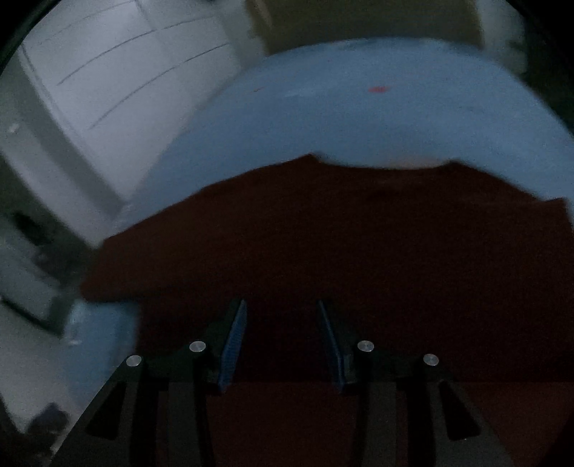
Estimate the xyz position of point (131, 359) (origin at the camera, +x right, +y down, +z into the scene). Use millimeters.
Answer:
(-60, 45, 63)

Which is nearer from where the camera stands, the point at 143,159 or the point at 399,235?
the point at 399,235

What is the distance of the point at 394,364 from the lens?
0.215 feet

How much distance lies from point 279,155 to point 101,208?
0.98m

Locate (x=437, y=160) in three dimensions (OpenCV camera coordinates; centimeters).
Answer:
(20.0, -10.9, 21.9)

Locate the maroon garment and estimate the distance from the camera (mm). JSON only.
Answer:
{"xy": [341, 234], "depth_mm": 189}

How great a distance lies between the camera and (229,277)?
0.20m

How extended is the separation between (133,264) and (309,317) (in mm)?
275

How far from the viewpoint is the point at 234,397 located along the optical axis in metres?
0.14

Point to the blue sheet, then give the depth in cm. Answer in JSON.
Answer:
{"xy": [341, 108], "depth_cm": 35.8}

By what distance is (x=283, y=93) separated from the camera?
19.68 inches

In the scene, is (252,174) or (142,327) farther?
(252,174)

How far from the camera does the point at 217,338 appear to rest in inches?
3.30

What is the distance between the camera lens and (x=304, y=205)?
0.22m

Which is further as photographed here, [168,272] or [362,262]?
[168,272]

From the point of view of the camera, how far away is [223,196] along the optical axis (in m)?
0.28

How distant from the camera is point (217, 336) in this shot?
8.6 cm

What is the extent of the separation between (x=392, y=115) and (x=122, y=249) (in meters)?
0.53

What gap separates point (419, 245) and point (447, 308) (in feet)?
0.19
